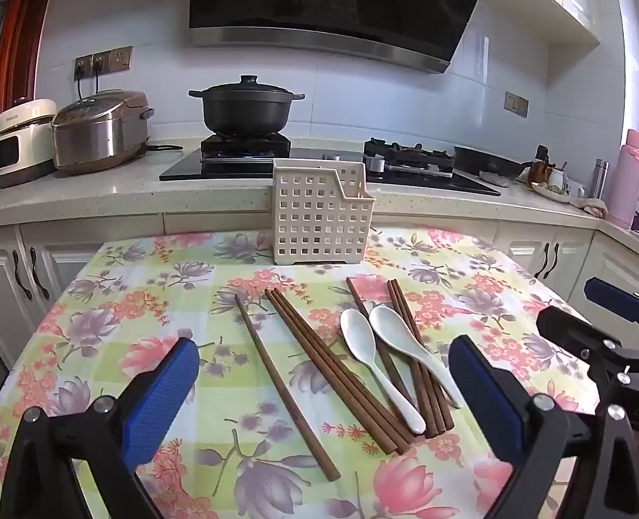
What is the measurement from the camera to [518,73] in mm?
1013

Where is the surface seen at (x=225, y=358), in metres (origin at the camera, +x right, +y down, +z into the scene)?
(-0.092, 0.097, 0.276)

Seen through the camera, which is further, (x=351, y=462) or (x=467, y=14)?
(x=467, y=14)

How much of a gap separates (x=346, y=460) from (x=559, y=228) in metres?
0.936

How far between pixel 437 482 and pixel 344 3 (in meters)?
1.073

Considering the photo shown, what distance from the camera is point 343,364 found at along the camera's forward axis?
0.278 m

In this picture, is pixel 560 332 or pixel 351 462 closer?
pixel 560 332

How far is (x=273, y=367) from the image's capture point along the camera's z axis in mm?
269

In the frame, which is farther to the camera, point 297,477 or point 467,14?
point 467,14

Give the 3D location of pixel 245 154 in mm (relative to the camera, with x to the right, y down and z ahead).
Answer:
(-175, -245, 663)

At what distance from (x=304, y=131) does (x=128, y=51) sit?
0.748 m

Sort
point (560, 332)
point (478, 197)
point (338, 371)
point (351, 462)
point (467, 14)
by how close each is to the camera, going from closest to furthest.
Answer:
point (560, 332), point (351, 462), point (338, 371), point (478, 197), point (467, 14)

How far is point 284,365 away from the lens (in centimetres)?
27.7

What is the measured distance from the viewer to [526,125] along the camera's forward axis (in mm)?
1146

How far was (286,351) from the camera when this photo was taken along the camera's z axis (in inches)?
11.58

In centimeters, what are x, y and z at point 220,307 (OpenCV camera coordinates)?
(-11.9, 5.8, 34.8)

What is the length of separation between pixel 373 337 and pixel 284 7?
0.923 metres

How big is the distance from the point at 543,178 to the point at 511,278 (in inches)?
32.26

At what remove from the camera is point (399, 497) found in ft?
0.525

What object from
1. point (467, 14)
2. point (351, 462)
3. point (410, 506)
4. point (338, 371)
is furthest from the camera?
point (467, 14)

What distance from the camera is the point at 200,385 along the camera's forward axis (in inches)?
9.45

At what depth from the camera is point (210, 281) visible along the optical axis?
1.308ft

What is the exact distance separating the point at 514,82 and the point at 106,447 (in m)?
1.651
